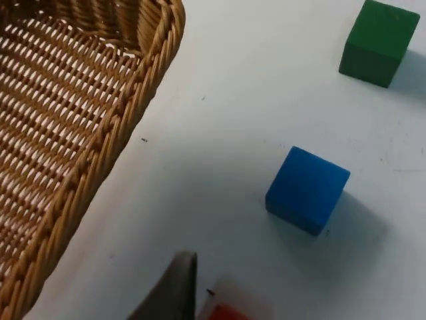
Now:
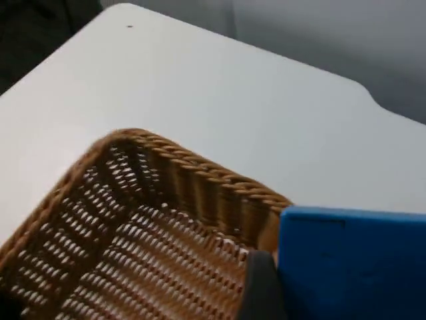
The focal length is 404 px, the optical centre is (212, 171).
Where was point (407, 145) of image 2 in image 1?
out of view
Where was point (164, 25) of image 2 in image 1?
out of view
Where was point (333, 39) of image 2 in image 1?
out of view
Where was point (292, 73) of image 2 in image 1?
out of view
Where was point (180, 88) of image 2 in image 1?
out of view
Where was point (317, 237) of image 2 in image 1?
moved
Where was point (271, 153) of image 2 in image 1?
out of view
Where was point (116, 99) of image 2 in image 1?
out of view
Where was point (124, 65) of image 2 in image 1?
out of view
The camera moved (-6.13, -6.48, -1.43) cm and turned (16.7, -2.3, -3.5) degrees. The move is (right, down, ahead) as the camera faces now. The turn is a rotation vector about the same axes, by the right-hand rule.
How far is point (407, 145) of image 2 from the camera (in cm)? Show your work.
In image 1: out of view, so can't triangulate
Depth ≈ 50.1 cm
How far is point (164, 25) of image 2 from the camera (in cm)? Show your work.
In image 1: out of view, so can't triangulate
Depth ≈ 71.5 cm
